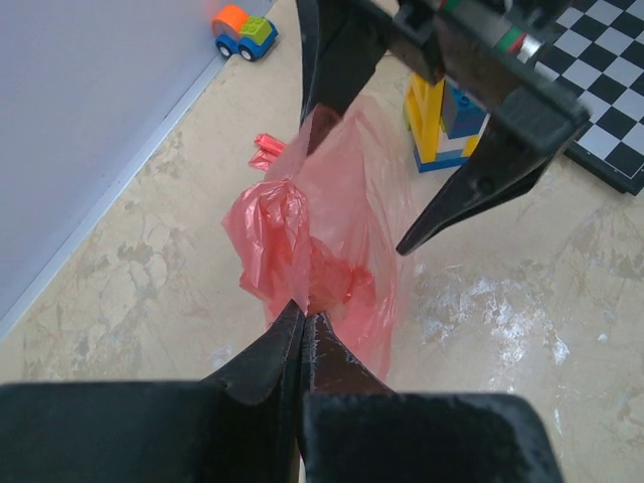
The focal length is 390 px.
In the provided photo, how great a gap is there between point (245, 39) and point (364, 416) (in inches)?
24.30

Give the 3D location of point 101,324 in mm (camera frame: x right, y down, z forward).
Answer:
(-274, 96, 468)

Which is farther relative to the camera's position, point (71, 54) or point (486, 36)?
point (71, 54)

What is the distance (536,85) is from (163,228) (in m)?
0.473

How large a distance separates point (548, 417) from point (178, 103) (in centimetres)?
61.4

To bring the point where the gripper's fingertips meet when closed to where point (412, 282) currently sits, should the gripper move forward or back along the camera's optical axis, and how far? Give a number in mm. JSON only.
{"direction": "forward", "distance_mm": 303}

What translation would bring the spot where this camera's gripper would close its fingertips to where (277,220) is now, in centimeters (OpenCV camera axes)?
(-1.3, -3.4, 1.3)

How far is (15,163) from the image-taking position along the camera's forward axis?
0.429 m

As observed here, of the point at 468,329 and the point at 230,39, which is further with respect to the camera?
the point at 230,39

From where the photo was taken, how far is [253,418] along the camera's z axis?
43mm

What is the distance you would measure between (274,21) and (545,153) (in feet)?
1.960

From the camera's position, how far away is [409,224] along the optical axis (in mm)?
472

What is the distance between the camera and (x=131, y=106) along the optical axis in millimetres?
522

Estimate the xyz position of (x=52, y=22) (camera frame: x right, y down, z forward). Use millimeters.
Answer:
(-283, -228, 399)

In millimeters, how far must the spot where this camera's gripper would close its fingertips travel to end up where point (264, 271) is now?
27

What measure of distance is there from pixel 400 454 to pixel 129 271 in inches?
20.60

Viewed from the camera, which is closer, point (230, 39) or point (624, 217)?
point (624, 217)

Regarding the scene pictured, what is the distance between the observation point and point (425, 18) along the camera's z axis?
17.5 cm

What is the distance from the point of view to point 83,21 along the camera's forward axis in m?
0.422

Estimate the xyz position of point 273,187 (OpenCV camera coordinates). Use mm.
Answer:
(-23, -23, 161)

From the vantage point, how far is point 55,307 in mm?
480

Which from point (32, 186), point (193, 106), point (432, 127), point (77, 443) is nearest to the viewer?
point (77, 443)

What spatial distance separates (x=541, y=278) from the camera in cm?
43.9

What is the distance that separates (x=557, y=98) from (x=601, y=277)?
40.3 cm

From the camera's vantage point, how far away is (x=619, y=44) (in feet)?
1.668

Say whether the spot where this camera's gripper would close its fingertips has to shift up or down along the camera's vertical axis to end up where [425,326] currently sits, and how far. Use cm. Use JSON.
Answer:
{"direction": "down", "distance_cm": 6.6}

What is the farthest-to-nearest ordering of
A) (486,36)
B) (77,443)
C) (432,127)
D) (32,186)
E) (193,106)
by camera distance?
1. (193,106)
2. (32,186)
3. (432,127)
4. (486,36)
5. (77,443)
